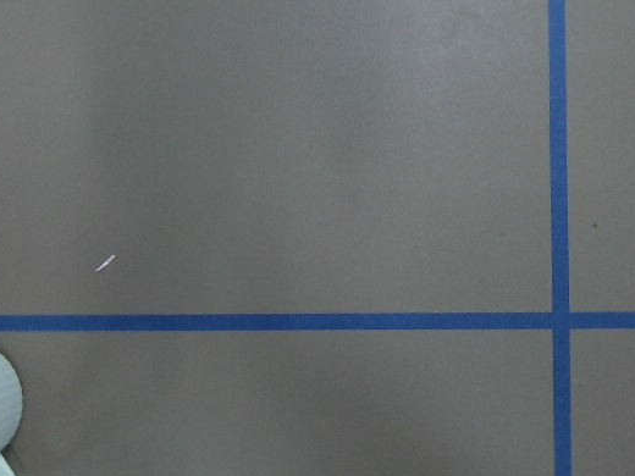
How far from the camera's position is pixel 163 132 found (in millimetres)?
348

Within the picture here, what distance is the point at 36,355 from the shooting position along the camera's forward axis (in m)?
0.351

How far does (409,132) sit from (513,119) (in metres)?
0.063

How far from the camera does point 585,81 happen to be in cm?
33.2

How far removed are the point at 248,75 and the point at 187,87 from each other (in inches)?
1.51

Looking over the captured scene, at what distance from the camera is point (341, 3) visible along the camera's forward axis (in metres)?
0.341

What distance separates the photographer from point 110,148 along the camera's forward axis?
349 mm

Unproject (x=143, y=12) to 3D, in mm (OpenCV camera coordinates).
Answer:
(-107, -139, 349)

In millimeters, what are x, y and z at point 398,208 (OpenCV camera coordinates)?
(49, -18, 339)

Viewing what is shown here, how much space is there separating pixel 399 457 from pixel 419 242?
0.421 ft

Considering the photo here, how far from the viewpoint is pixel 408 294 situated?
338 mm

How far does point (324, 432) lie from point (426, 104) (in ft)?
0.679

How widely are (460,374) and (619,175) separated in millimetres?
152

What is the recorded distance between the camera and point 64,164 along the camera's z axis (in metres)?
0.351

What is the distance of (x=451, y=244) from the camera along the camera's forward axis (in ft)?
1.104

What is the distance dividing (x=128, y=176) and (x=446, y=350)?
8.64 inches

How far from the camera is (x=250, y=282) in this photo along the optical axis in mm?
344

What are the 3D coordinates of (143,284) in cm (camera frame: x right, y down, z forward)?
(-10.6, 2.8, 34.8)
